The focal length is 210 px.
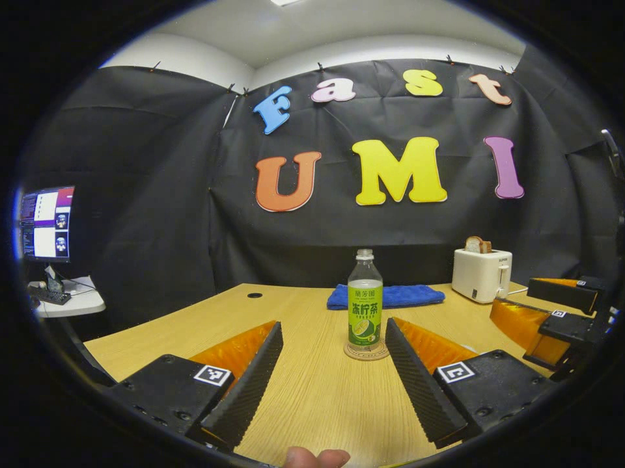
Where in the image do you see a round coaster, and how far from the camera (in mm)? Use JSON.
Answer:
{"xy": [366, 353], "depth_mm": 287}

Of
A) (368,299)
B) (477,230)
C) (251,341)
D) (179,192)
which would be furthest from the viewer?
(179,192)

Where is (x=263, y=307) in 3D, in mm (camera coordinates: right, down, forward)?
(-147, 245, 567)

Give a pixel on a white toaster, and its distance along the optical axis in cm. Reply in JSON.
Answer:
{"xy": [481, 274], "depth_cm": 40.7}

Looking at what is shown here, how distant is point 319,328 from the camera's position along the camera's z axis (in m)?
0.423

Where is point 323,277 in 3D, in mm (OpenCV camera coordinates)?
(42, 189, 785)

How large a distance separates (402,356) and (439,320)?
0.392 metres

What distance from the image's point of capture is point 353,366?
0.861 ft

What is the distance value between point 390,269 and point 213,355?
2.296 ft

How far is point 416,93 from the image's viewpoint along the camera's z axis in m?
0.669

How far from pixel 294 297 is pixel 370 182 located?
1.770 feet

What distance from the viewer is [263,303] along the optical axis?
60.2 centimetres

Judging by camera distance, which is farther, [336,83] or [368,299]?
[336,83]

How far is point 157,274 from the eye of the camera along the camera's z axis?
26.65 inches

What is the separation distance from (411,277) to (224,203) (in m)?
0.870

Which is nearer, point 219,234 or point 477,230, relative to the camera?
point 477,230

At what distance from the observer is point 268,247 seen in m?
0.846

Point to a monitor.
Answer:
(45,223)

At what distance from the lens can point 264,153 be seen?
912mm

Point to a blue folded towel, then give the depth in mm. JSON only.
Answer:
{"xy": [387, 295], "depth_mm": 542}

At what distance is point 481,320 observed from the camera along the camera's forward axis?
0.315 m
